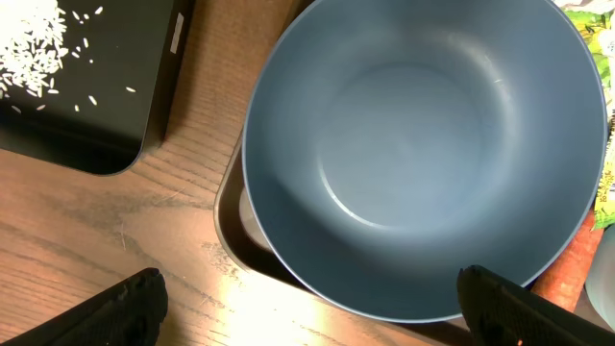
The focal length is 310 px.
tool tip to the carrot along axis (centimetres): 9
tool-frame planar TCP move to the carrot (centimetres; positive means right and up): +17, -9
